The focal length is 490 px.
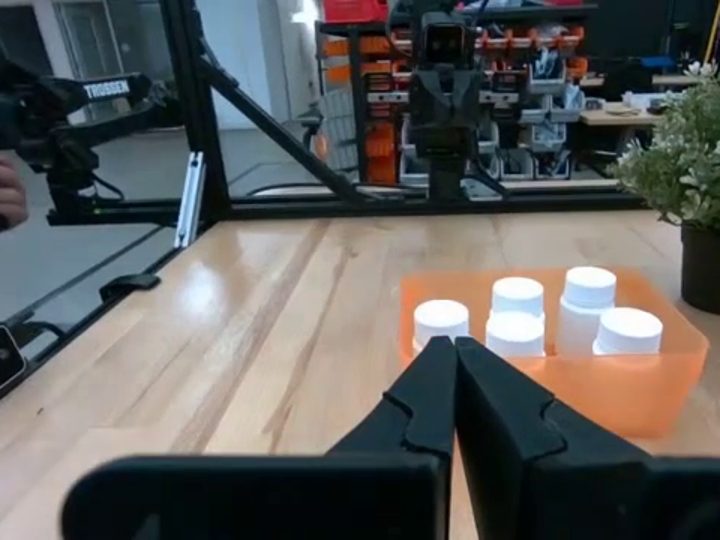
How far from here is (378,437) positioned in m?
0.061

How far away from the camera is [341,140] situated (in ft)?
9.520

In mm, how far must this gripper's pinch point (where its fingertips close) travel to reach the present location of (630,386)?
211

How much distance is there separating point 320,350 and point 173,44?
520 millimetres

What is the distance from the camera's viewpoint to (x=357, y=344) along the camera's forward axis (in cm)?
42.1

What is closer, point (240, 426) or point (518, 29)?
point (240, 426)

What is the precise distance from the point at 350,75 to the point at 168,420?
2616 mm

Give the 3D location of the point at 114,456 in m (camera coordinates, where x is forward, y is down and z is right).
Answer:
(0.326, 0.121, -0.158)

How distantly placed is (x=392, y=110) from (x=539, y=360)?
38.7 centimetres

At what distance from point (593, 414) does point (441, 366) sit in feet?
0.763

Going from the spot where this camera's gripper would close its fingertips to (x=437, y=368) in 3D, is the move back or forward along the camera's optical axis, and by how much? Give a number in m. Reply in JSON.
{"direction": "back", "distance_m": 0.023}

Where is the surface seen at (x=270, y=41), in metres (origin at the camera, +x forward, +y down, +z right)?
(4.121, -1.919, -0.738)

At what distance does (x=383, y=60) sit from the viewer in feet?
8.570

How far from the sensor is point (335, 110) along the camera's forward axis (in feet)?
9.365

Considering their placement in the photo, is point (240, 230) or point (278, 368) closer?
point (278, 368)

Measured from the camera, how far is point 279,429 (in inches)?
13.06

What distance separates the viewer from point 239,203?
2.641ft

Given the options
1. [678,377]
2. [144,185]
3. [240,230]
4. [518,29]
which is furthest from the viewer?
[518,29]

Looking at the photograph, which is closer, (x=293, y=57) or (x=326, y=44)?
(x=326, y=44)

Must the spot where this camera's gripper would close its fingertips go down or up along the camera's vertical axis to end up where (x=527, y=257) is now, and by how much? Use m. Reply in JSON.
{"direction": "up", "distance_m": 0.034}

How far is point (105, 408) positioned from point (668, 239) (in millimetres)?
632

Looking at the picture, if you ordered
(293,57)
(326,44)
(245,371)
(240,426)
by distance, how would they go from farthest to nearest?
(293,57) → (326,44) → (245,371) → (240,426)

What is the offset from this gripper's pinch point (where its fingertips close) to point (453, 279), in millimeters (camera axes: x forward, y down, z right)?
(262, -12, 53)

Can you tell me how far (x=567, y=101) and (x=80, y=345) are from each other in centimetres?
231.1

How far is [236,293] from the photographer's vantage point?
53.6cm

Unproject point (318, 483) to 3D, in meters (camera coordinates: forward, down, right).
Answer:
(0.035, 0.015, -0.003)

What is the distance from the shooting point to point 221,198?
77.5 centimetres
